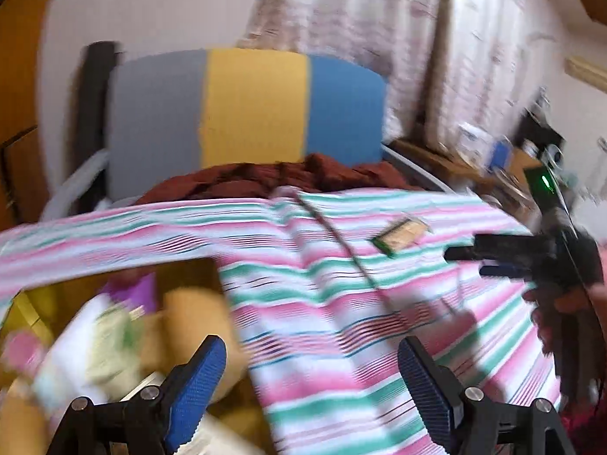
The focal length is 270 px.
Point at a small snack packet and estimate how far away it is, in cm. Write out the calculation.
Location: (399, 237)
Edges: (392, 223), (408, 247)
Span in the image = sqrt((408 - 392)**2 + (247 - 223)**2) = 29 px
True span ~ 4.6 cm
Distance = focal length * true span / span in the image = 270 * 4.6 / 29 = 42.8 cm
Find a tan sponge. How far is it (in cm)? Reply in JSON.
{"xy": [194, 308], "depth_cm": 18.1}
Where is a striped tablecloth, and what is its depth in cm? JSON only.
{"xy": [352, 353], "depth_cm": 25.8}
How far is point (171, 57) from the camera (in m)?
0.631
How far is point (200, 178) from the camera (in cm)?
62.0
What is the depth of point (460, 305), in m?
0.334
